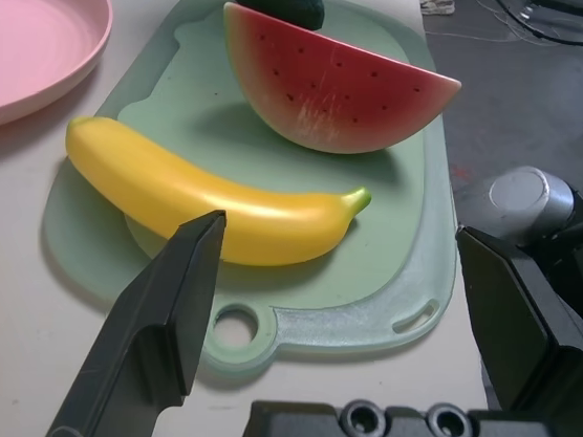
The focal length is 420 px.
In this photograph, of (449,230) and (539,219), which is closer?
(449,230)

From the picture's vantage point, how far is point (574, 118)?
1.56 metres

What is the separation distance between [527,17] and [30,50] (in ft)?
8.12

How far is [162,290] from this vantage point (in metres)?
0.09

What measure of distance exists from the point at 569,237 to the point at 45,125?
1.581 ft

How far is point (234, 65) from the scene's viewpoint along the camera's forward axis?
0.734 ft

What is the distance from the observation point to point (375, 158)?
25.7 cm

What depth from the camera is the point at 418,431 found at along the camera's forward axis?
5.8 cm

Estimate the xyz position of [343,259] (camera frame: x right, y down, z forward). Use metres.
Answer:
(0.026, 0.020, 0.207)

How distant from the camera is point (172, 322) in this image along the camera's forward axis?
0.08 metres

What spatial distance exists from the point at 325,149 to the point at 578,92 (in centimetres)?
192.9

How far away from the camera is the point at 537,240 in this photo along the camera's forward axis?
0.47 metres

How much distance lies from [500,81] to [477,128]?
38.0 cm

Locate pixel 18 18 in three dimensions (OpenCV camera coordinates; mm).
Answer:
(-183, -134, 280)

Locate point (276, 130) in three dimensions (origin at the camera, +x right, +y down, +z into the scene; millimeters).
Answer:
(-9, -51, 240)

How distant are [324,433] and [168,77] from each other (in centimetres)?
26.3

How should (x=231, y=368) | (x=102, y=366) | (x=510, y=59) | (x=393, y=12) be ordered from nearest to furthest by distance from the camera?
(x=102, y=366), (x=231, y=368), (x=393, y=12), (x=510, y=59)

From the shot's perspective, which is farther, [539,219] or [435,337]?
[539,219]

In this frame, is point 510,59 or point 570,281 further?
point 510,59

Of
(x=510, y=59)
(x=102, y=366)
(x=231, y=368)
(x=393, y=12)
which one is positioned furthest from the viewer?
(x=510, y=59)

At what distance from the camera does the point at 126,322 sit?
80 mm

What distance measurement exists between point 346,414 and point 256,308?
12.5 cm

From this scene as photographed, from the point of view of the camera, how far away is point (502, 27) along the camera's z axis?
6.484ft
